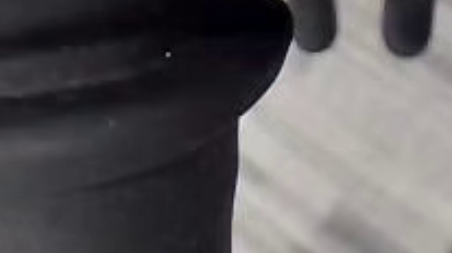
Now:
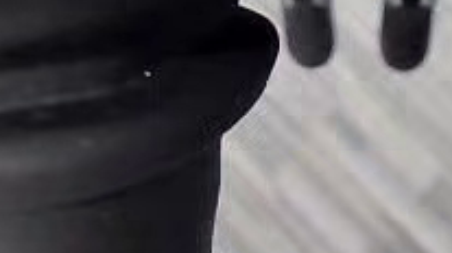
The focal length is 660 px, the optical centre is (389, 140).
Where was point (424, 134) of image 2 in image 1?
[330, 162]
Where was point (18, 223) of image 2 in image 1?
on the gripper
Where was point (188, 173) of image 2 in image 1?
on the gripper
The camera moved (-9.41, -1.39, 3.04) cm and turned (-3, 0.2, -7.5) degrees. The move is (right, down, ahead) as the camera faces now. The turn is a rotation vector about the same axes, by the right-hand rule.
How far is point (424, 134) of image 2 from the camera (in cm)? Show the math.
Same point in image 1: (330, 162)
Lens distortion: small
With the camera's turn undone = (330, 162) rotated by (3, -0.2, 7.5) degrees = (328, 119)
Parallax in x = 328 - 424 = -96 px
Pixels from centre = 328 - 389 = -61 px
Depth = (focal length * move right - pixels from centre * move ahead) / parallax = (660 * (-9.41) - (-61) * 3.04) / (-96) = (-6210.6 - (-185.44)) / (-96) = -6025.16 / (-96) = 62.8 cm
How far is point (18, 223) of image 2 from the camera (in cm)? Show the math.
Same point in image 1: it moves with the camera, so can't triangulate
Depth ~ 5.5 cm
